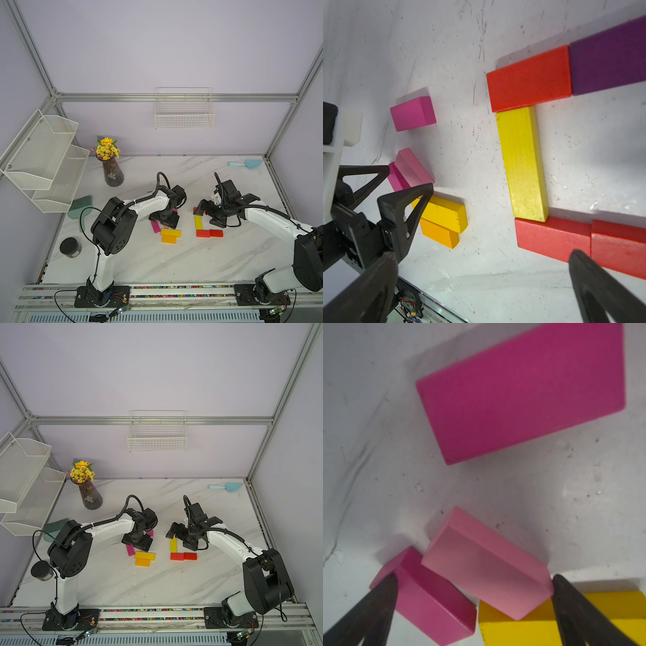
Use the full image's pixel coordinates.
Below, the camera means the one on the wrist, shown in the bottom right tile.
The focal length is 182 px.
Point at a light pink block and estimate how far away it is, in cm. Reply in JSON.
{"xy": [484, 568], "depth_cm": 8.8}
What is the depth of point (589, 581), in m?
0.102
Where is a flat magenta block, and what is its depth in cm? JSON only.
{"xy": [521, 390], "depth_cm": 5.6}
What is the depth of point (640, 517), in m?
0.084
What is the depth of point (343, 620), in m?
0.066
